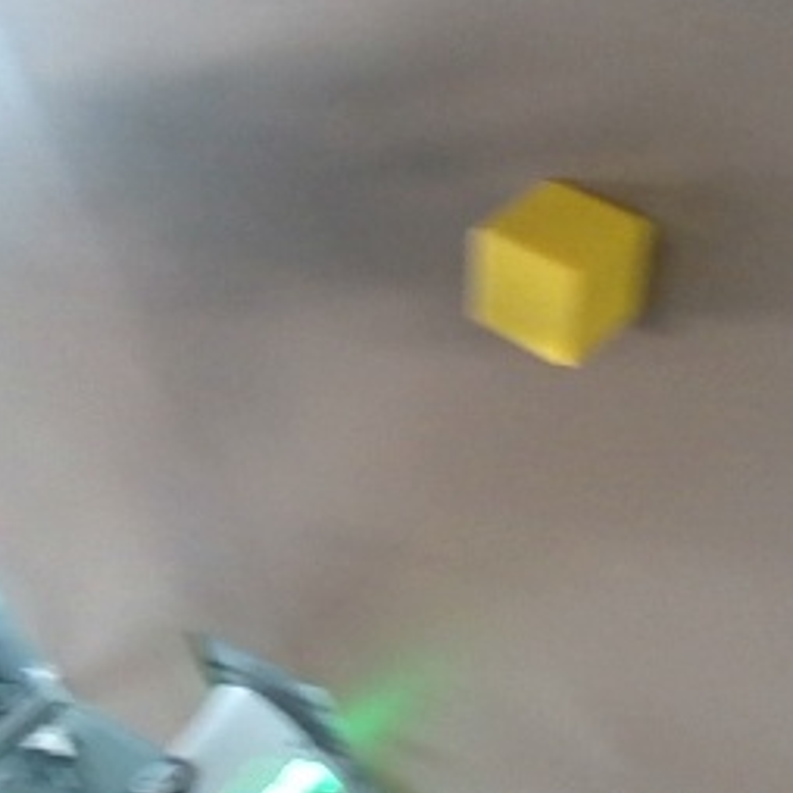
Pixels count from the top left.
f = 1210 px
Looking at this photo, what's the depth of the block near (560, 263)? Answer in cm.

About 46.2 centimetres

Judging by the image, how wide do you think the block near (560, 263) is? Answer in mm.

About 76 millimetres

